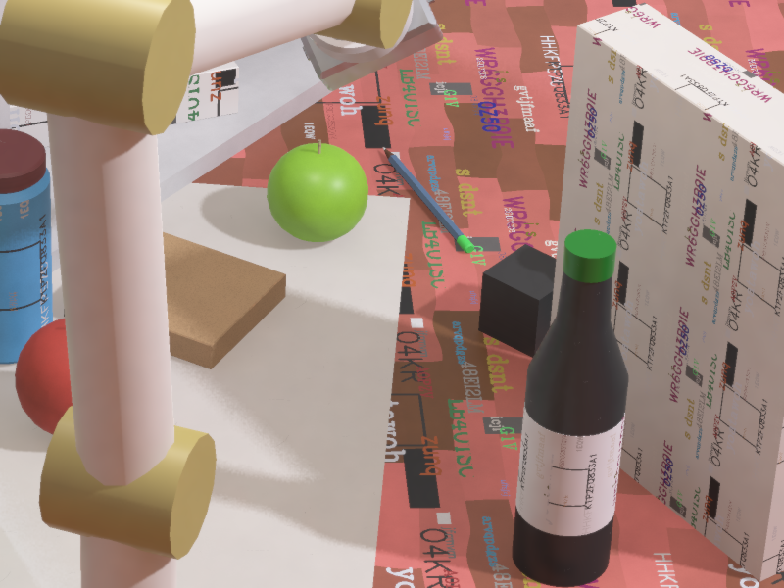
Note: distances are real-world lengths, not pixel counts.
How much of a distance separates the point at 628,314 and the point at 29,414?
38.2 centimetres

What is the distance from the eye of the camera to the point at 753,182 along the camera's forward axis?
184.9 centimetres

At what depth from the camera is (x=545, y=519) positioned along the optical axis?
192.8 cm

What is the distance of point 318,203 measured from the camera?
7.248ft

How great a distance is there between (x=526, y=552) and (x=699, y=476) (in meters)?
0.12

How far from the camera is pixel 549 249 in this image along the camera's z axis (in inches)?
88.89

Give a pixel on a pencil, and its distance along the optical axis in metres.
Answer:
[430, 202], 2.287 metres

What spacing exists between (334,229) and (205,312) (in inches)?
5.19

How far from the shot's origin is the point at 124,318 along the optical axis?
5.356ft

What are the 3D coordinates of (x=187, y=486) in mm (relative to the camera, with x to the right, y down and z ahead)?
(-109, 103, 1724)

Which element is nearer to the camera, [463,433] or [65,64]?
[65,64]

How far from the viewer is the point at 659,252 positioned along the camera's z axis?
1945mm

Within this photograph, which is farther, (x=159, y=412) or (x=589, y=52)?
(x=589, y=52)

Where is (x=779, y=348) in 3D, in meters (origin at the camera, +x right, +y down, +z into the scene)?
(0.226, 0.032, 1.877)

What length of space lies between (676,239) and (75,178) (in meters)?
0.48

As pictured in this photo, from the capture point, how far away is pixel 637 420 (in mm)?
2020

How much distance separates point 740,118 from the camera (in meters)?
1.86

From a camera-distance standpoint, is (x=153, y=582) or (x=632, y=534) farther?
(x=632, y=534)

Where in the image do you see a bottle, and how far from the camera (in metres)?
(572, 426), 1.884 metres
